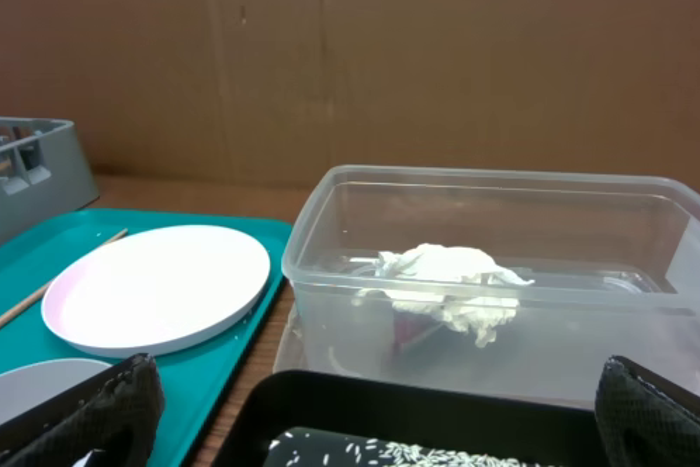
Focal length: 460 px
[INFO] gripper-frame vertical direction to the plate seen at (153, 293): down
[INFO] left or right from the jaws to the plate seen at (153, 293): left
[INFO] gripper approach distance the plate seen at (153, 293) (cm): 27
